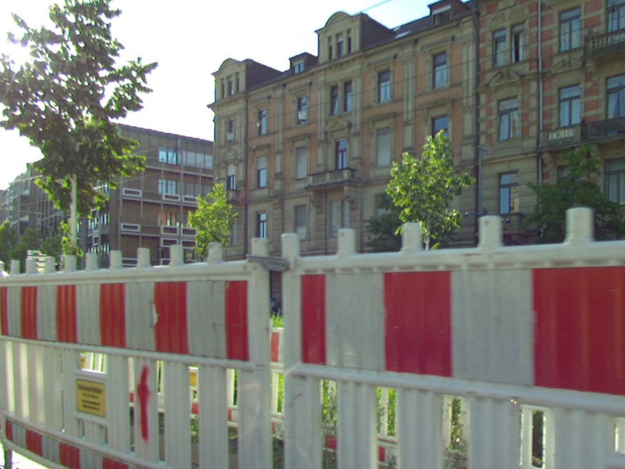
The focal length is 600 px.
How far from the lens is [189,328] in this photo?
23573 mm

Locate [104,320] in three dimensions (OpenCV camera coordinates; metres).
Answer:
(-9.33, 3.77, 27.23)

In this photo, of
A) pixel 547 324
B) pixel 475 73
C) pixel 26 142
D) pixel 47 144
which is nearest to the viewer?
pixel 475 73

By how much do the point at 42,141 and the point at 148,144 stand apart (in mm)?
7399

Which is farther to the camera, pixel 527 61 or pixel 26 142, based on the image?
pixel 26 142

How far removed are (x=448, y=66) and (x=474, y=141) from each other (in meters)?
0.19

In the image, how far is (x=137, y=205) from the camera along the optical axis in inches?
95.1

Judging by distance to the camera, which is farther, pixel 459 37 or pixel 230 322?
pixel 230 322

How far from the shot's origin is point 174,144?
2247 mm

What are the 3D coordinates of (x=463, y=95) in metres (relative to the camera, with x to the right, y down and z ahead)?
(0.36, -0.32, 1.45)

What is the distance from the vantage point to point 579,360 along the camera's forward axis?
3.31 meters

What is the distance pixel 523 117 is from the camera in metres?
1.35

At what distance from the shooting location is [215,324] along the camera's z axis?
21226 mm

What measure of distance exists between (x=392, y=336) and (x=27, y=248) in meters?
63.7

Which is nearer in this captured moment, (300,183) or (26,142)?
(26,142)

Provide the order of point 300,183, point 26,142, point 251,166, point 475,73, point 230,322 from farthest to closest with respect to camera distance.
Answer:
point 251,166
point 300,183
point 230,322
point 26,142
point 475,73

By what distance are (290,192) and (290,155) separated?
2.56m

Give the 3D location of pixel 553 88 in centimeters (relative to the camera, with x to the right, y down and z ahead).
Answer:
(53, -31, 134)

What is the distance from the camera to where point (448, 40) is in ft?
4.81

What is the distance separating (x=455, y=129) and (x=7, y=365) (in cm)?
883

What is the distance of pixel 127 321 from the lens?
85.9 ft

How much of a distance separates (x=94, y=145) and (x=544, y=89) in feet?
31.0

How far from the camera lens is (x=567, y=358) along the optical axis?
3.25 meters
